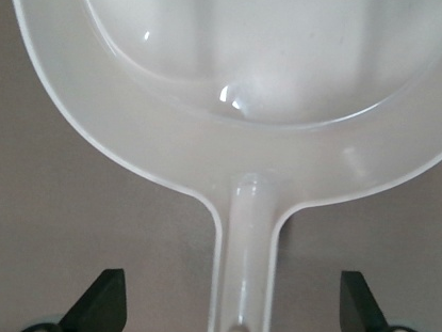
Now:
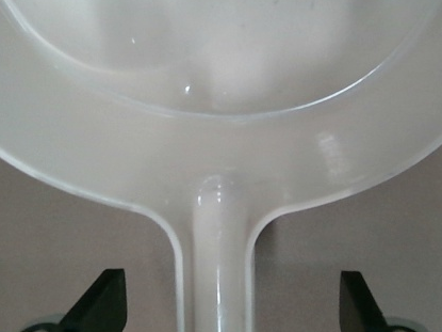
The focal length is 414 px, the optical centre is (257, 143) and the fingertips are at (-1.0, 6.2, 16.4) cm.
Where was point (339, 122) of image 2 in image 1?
[355, 138]
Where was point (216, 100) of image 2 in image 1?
[254, 111]
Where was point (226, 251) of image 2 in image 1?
[255, 234]
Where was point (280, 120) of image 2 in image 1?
[307, 132]
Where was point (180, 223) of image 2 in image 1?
[221, 208]
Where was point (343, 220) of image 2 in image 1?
[351, 222]
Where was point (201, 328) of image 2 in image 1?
[227, 298]
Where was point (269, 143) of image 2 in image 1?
[296, 151]
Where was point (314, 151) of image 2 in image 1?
[334, 159]
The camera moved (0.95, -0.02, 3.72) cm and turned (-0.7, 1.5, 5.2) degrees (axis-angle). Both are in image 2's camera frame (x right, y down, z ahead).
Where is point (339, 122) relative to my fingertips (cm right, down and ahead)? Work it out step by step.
In image 1: (355, 138)
Lens distortion: small
Without the rotation = (355, 138) rotated by (0.7, -1.5, -5.2) degrees = (343, 125)
Parallax in x = 343 - 339 = 4 px, too small to triangulate
Estimated depth ≈ 18.1 cm
Right of the camera = (x - centre x) × depth / focal length = (339 - 257) × 18.1 / 414 = 3.6 cm
Down from the camera = (y - centre y) × depth / focal length = (122 - 143) × 18.1 / 414 = -0.9 cm
From the fingertips = (right, down, depth) - fingertips = (3.6, -0.9, 18.1) - (-1.0, 6.2, 16.4) = (4.6, -7.1, 1.7) cm
Between the fingers? no
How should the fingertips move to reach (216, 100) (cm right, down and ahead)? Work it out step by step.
In image 1: (254, 111)
Lens distortion: small
Without the rotation = (254, 111) rotated by (0.7, -1.5, -5.2) degrees = (240, 107)
Parallax in x = 240 - 216 = 24 px
Pixels from centre = 240 - 257 = -17 px
Depth = (focal length × move right - pixels from centre × move ahead) / parallax = (414 × 0.95 - (-17) × 3.72) / 24 = (393.3 - (-63.24)) / 24 = 456.54 / 24 = 19.0 cm
Right of the camera = (x - centre x) × depth / focal length = (216 - 257) × 19.0 / 414 = -1.9 cm
Down from the camera = (y - centre y) × depth / focal length = (100 - 143) × 19.0 / 414 = -2.0 cm
From the fingertips = (right, down, depth) - fingertips = (-1.9, -2.0, 19.0) - (-1.0, 6.2, 16.4) = (-0.9, -8.2, 2.6) cm
Between the fingers? no
